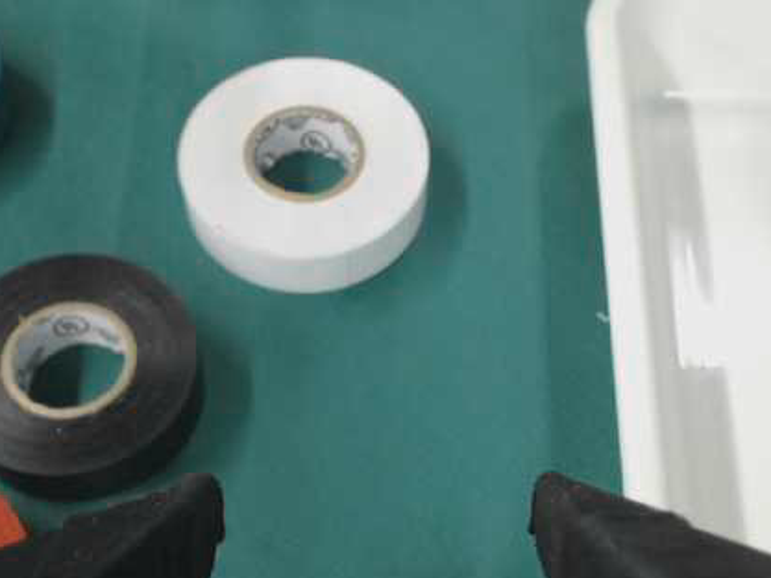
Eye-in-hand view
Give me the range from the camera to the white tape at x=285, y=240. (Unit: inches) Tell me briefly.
It's 13.8 inches away.
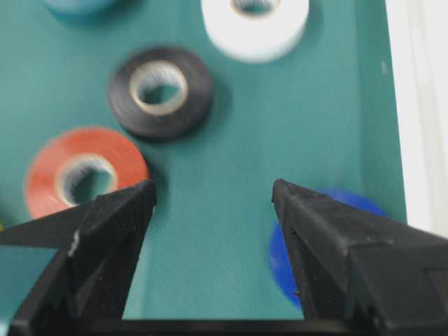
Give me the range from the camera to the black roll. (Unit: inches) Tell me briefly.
It's 12.2 inches away.
